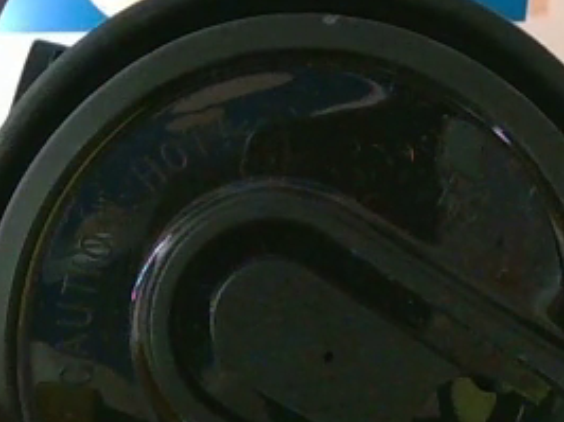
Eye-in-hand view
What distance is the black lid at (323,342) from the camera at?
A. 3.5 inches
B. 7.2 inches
A
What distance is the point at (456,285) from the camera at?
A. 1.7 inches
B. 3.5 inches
B
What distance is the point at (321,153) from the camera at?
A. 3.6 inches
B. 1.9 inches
A
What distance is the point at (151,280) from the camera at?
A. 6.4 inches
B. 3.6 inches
B
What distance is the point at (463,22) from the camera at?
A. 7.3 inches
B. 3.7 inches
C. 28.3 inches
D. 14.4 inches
B
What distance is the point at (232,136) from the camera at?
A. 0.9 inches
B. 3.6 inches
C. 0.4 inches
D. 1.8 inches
B
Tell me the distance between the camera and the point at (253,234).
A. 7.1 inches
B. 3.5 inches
B
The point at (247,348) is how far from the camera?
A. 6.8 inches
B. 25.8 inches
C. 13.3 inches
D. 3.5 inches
D
